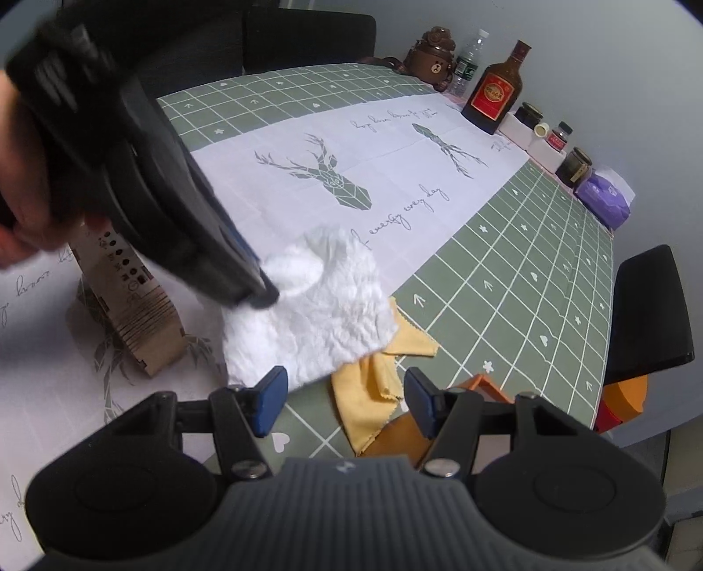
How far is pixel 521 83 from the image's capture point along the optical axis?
1.835 feet

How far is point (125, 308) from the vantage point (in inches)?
6.42

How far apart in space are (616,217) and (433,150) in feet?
1.795

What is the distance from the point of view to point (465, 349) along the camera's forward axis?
0.313 m

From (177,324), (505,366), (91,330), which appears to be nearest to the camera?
(177,324)

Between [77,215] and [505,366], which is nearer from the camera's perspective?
[77,215]

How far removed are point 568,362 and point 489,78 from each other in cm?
63.2

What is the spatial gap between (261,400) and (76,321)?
0.763 ft

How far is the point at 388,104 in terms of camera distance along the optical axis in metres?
0.582

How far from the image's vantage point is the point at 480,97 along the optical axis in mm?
626

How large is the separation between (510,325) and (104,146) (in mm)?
389

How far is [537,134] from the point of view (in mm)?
660

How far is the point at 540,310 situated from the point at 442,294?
160 mm

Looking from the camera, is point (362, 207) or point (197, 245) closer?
point (197, 245)

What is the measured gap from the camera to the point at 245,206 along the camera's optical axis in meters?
0.329

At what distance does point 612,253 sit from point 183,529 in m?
0.849

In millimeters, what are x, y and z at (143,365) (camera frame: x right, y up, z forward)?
(-136, -47, 186)

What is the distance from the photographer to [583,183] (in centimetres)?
64.5

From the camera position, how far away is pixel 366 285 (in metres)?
0.208

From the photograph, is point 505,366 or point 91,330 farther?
point 505,366

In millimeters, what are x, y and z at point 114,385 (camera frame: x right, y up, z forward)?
(-178, -69, 198)

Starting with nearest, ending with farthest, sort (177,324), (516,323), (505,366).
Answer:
(177,324)
(505,366)
(516,323)

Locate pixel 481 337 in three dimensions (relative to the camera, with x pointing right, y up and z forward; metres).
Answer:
(0.141, -0.044, 0.327)
